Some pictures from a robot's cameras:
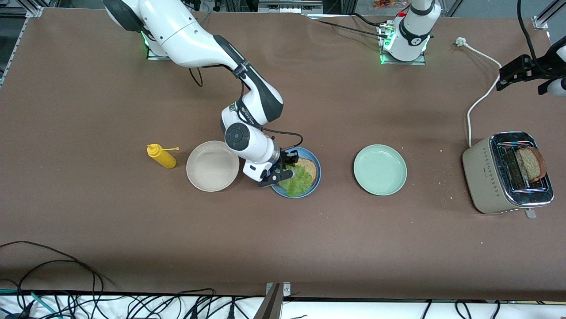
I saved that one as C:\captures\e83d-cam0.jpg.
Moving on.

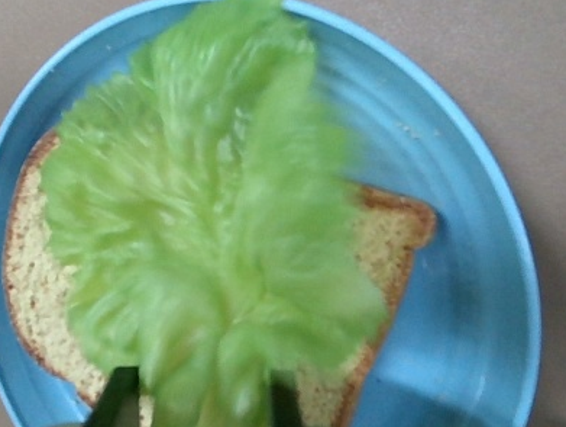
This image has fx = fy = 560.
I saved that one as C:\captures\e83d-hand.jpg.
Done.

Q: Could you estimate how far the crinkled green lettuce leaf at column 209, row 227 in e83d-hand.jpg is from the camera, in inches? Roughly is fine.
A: 6
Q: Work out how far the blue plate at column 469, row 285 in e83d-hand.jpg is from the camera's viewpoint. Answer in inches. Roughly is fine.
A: 7
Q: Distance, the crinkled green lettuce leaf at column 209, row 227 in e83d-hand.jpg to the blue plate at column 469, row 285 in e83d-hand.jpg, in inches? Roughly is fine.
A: 3
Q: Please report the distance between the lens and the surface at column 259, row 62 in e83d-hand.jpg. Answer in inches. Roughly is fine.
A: 6
